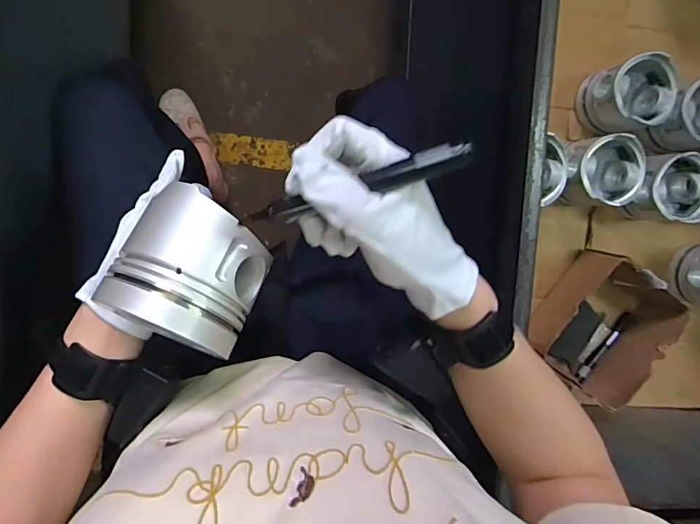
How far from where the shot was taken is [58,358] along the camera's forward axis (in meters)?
0.33

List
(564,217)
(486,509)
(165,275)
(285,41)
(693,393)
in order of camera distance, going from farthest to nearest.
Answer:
(285,41) > (693,393) > (564,217) > (165,275) > (486,509)

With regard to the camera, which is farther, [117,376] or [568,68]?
[568,68]

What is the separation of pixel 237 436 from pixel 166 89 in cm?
91.6

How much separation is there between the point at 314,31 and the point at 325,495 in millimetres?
1021

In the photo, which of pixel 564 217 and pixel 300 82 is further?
pixel 300 82

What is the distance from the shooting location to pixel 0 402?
372mm

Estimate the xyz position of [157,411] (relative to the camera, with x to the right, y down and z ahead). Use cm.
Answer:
(-15.3, 11.6, 34.3)

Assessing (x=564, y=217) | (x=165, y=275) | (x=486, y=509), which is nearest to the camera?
(x=486, y=509)

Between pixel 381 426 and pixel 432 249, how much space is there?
119 mm

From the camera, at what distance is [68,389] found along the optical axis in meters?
0.33

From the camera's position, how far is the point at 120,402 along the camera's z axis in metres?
0.35

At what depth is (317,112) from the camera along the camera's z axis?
1000 millimetres

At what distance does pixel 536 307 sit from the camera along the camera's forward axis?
765 millimetres

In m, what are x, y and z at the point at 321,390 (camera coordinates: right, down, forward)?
(-0.022, 0.092, 0.325)

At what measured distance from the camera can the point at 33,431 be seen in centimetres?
32.5

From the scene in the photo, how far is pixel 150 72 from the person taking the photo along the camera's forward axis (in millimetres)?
941

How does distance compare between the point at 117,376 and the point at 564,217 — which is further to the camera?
the point at 564,217

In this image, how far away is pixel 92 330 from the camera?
0.34m

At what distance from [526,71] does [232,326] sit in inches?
14.72

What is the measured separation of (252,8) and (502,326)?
3.270 feet

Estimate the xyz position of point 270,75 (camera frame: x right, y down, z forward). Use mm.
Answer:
(-192, -446, 1001)

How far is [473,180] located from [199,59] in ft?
2.54
